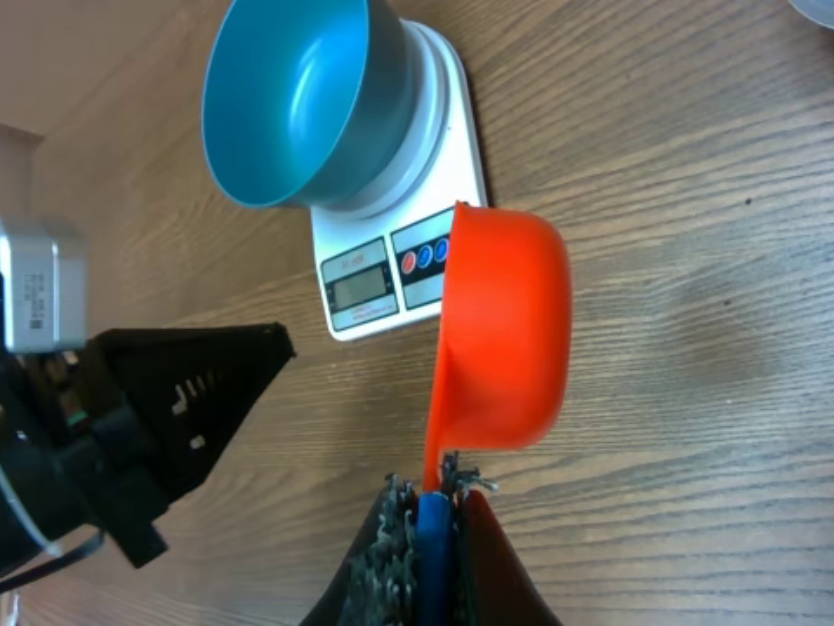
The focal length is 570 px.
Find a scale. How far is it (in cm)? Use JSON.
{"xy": [381, 233], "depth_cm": 39.7}
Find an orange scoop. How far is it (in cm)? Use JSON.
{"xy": [501, 367], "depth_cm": 10.9}
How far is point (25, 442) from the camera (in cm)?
20.4
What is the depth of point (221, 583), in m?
0.514
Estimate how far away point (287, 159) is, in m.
0.423
